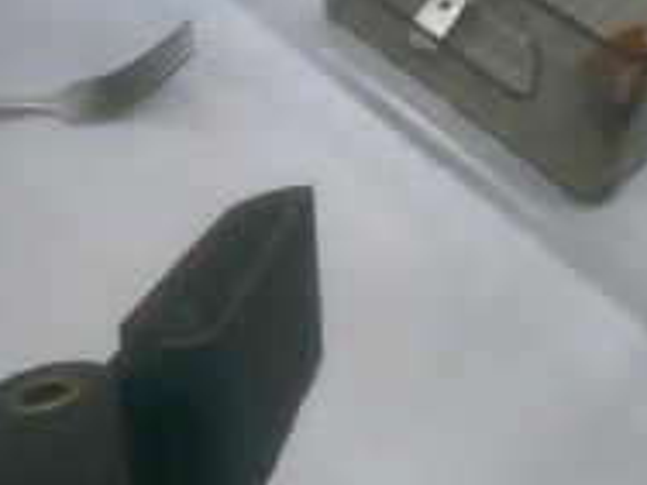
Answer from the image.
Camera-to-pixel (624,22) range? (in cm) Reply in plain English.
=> 30.5 centimeters or so.
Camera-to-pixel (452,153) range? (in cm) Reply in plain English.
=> 27.9 centimeters or so.
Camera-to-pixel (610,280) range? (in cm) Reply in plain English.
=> 24.4 centimeters or so.
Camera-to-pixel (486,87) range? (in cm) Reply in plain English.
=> 26.0 centimeters or so.
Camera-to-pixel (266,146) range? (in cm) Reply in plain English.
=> 28.9 centimeters or so.
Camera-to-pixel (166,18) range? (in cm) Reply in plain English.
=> 33.1 centimeters or so.
